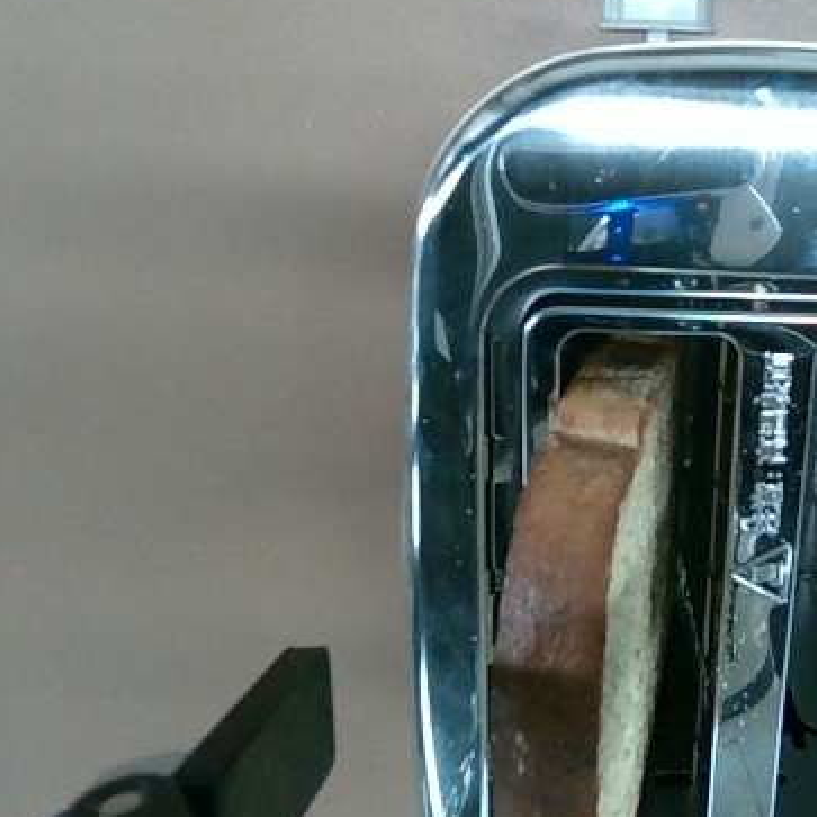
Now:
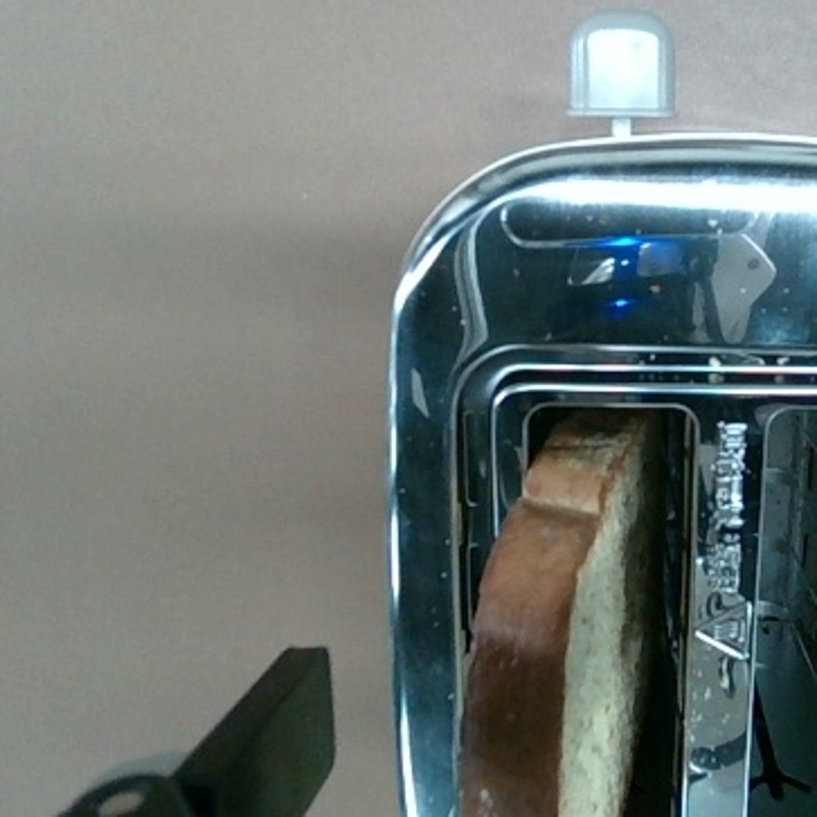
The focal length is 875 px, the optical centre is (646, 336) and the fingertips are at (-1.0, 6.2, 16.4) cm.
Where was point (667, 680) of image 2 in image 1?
[685, 629]
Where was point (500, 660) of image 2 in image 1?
[537, 598]
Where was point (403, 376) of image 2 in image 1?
[428, 298]
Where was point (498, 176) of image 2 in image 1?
[524, 87]
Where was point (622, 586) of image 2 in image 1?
[654, 526]
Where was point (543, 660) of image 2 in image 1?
[583, 597]
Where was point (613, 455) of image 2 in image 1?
[650, 387]
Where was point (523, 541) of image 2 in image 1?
[559, 473]
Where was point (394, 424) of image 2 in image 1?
[416, 352]
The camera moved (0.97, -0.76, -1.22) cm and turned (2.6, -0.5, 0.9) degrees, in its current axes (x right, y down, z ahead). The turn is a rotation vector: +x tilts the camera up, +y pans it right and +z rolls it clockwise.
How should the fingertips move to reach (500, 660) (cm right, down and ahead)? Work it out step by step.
In image 1: (537, 598)
Lens distortion: small
Without the rotation = (537, 598) rotated by (-2.6, 0.5, -0.9) degrees = (548, 643)
Shift in x = 548 − 500 = 48 px
Pixels from centre = 548 − 646 = -98 px
Depth = (focal length × move right − pixels from centre × move ahead) ÷ shift = (875 × 0.97 − (-98) × (-1.22)) ÷ 48 = (848.75 − 119.56) ÷ 48 = 729.19 ÷ 48 = 15.2 cm
Right of the camera = (x − centre x) × depth ÷ focal length = (500 − 646) × 15.2 ÷ 875 = -2.5 cm
Down from the camera = (y − centre y) × depth ÷ focal length = (660 − 336) × 15.2 ÷ 875 = 5.6 cm
Offset = (right, down, depth) − fingertips = (-2.5, 5.6, 15.2) − (-1.0, 6.2, 16.4) = (-1.5, -0.6, -1.2) cm
Would closing now pinch that exact spot? yes
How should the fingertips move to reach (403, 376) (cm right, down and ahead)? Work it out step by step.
In image 1: (428, 298)
Lens distortion: small
Without the rotation = (428, 298) rotated by (-2.6, 0.5, -0.9) degrees = (436, 341)
Shift in y = 341 − 376 = -35 px
Pixels from centre = 341 − 336 = 5 px
Depth = (focal length × move down − pixels from centre × move ahead) ÷ shift = (875 × (-0.76) − 5 × (-1.22)) ÷ (-35) = (-665 − (-6.1)) ÷ (-35) = -658.9 ÷ (-35) = 18.8 cm
Right of the camera = (x − centre x) × depth ÷ focal length = (403 − 646) × 18.8 ÷ 875 = -5.2 cm
Down from the camera = (y − centre y) × depth ÷ focal length = (376 − 336) × 18.8 ÷ 875 = 0.9 cm
Offset = (right, down, depth) − fingertips = (-5.2, 0.9, 18.8) − (-1.0, 6.2, 16.4) = (-4.2, -5.3, 2.4) cm
Would closing now pinch that exact spot? no
